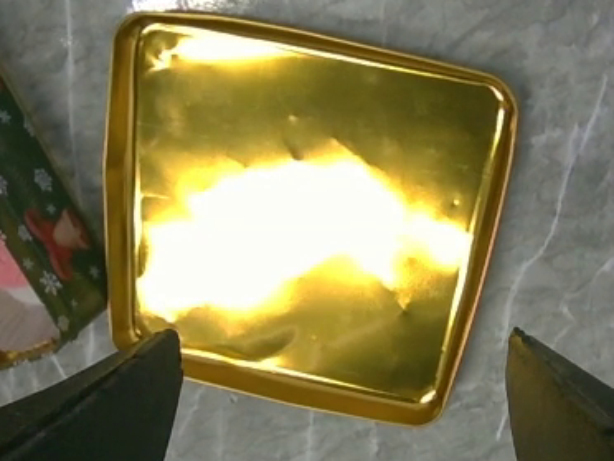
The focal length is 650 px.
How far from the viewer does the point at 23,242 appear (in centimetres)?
29.2

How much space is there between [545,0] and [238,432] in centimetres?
26.6

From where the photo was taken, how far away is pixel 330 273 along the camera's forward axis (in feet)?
1.031

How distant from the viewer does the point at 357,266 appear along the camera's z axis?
0.310m

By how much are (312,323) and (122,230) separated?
0.343ft

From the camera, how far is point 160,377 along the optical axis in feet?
0.446

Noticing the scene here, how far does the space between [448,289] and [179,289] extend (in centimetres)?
13.6

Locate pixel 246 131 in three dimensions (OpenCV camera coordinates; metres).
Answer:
(-0.027, -0.044, 0.300)

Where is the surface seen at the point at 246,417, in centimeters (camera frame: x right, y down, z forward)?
(-3.3, 10.3, 35.8)

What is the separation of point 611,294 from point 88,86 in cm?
26.0

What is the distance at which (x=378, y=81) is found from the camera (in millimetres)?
278

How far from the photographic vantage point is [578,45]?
25.7 centimetres

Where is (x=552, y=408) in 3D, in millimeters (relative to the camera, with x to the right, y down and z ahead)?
(42, 30, 106)

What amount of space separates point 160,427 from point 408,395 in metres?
0.213

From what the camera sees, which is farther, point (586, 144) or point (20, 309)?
point (20, 309)

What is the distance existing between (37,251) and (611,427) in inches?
10.54

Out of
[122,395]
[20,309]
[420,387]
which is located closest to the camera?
[122,395]

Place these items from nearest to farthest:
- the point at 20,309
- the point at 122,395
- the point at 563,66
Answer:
the point at 122,395 → the point at 563,66 → the point at 20,309

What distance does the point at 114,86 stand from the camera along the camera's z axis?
30.0cm

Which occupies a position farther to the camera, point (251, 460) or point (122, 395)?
point (251, 460)

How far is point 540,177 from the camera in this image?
27.8 cm

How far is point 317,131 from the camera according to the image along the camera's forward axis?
0.292 m
